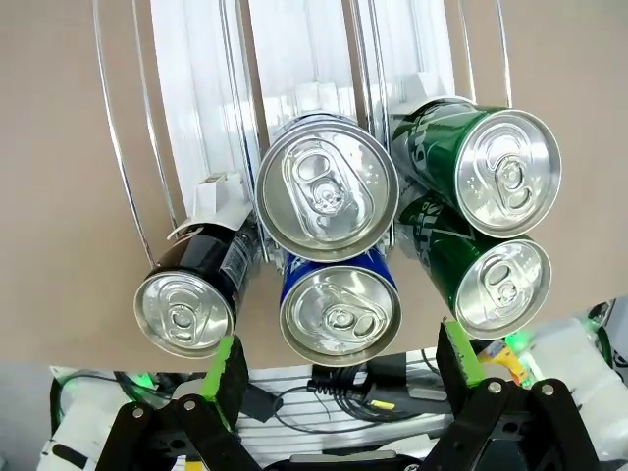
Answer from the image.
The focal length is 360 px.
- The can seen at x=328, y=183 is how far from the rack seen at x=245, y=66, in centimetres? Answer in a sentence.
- They're about 15.5 centimeters apart.
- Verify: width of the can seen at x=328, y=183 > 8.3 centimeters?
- No
